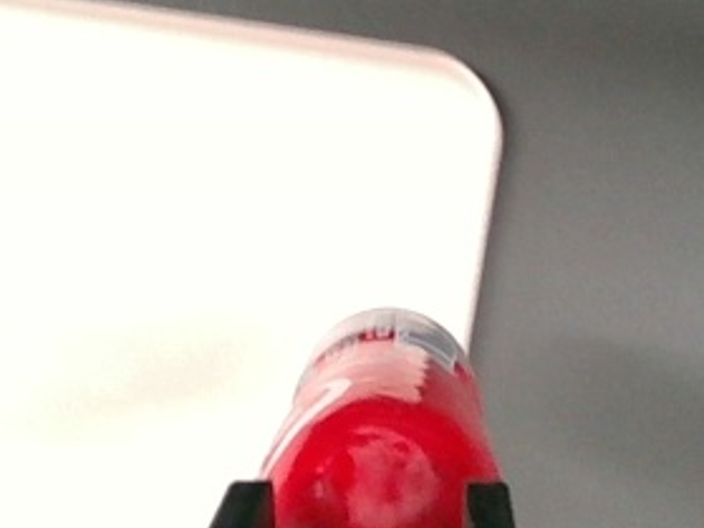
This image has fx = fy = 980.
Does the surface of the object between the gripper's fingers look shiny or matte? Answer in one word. Shiny
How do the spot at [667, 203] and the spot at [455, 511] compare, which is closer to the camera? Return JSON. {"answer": "spot at [455, 511]"}
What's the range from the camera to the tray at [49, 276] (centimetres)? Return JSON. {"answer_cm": 45.1}
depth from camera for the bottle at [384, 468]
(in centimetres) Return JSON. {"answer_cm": 15.6}
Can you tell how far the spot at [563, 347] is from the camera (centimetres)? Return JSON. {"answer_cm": 42.4}
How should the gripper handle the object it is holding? Keep a steady but gentle grip on its sides so it doesn't slip or get crushed.
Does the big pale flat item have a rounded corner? Yes, the corner that can be seen is rounded.
